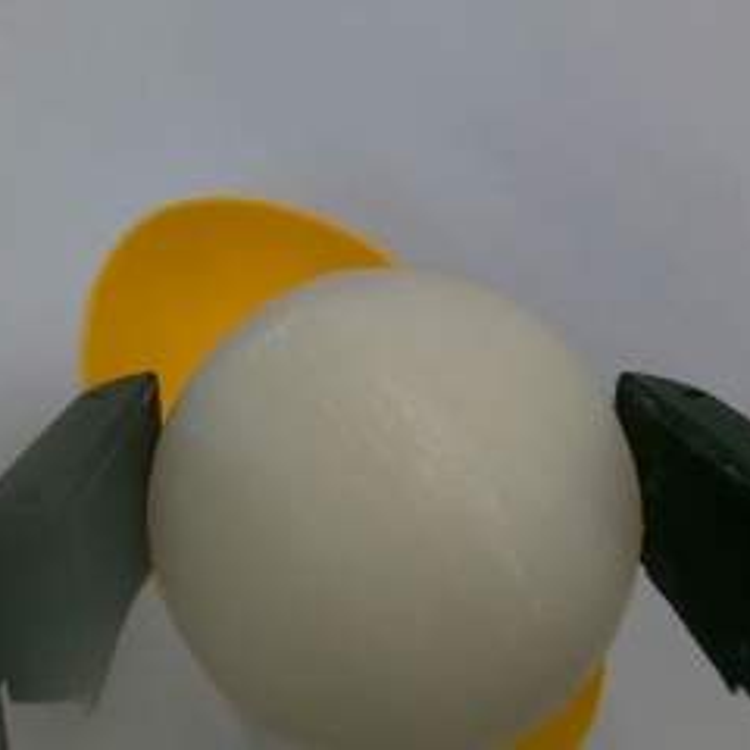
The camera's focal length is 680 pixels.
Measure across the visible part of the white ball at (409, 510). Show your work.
Real size ≈ 6.3 cm
Endpoints: (151, 510), (639, 510)
Size in pixels = 639 - 151 = 488 px
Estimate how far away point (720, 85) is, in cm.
21.2
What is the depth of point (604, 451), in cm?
8.7
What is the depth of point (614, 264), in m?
0.196
